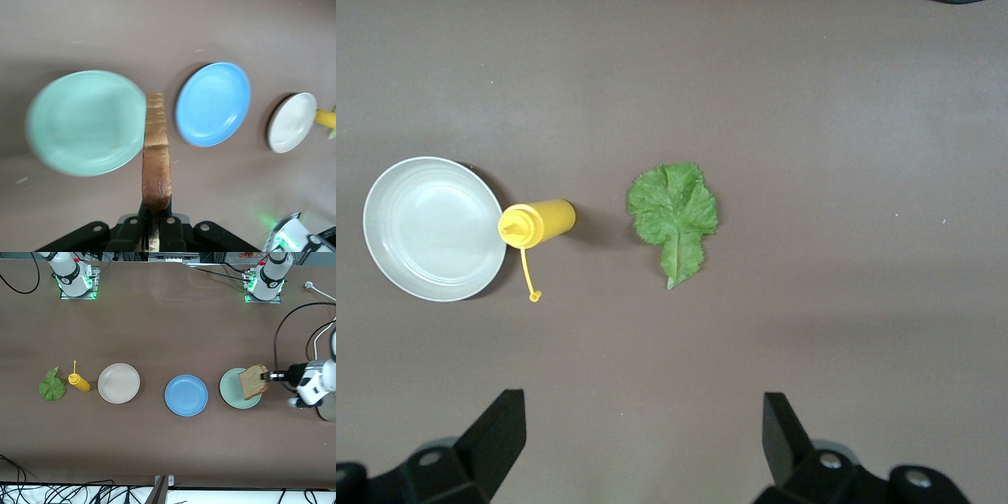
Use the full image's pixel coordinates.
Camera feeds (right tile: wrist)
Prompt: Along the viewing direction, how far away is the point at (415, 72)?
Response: Roughly 0.535 m.

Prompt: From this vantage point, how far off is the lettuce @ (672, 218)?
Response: Roughly 0.542 m.

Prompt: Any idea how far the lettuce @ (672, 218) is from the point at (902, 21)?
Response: Roughly 0.378 m.

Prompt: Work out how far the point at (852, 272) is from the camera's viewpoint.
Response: Roughly 0.562 m.

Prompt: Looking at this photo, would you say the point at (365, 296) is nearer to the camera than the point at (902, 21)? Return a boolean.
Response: False

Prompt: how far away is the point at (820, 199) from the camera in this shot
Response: Roughly 0.546 m.

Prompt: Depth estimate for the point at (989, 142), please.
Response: Roughly 0.524 m.

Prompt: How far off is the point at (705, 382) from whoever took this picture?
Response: Roughly 0.602 m.

